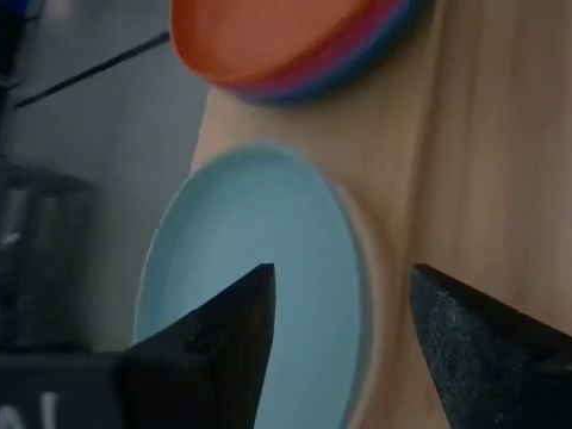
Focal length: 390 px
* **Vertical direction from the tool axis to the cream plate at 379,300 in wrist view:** down
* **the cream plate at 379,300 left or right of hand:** right
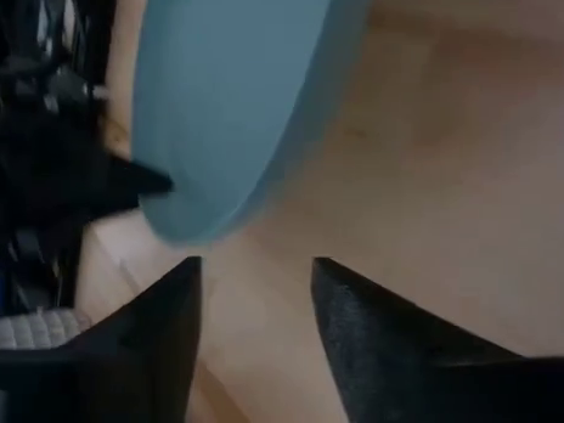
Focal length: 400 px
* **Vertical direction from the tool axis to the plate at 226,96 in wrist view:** up
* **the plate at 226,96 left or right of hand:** left
